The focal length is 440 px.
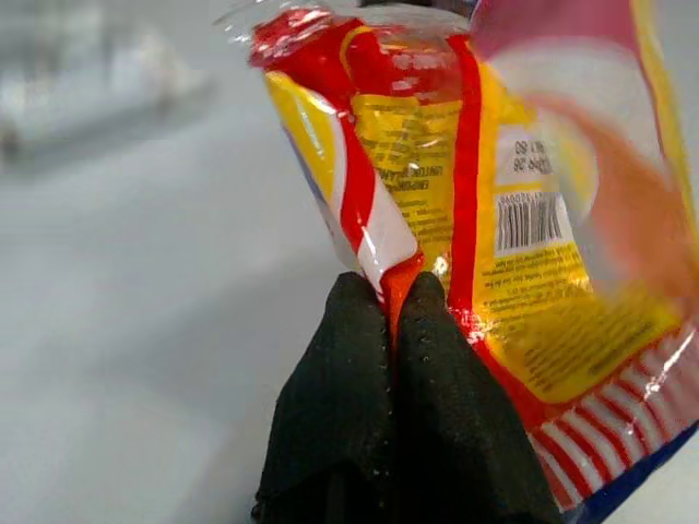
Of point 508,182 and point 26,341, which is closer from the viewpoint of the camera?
point 508,182

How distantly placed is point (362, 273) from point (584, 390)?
0.07 meters

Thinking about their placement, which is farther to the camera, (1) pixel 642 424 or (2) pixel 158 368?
(2) pixel 158 368

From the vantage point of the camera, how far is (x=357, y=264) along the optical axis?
88mm

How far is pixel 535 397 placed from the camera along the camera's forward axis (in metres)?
0.11

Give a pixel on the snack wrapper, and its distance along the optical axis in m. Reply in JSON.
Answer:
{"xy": [480, 206], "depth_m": 0.123}

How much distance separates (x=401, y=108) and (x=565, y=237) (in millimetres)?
61

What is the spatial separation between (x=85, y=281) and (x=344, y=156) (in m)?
0.13

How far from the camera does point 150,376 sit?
5.37 inches

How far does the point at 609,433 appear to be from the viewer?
0.10 meters

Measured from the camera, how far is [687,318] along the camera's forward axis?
0.384 ft

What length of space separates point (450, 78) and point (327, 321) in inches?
3.33

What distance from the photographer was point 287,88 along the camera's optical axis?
0.298 feet

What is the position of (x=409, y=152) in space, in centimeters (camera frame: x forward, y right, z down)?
(11.6, 1.6, -2.7)

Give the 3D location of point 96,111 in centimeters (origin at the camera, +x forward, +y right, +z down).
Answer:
(21.1, -12.1, -6.9)

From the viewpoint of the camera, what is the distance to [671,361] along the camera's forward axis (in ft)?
0.36

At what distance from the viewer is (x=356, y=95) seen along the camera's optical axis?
0.11 meters

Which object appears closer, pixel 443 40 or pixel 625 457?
pixel 625 457
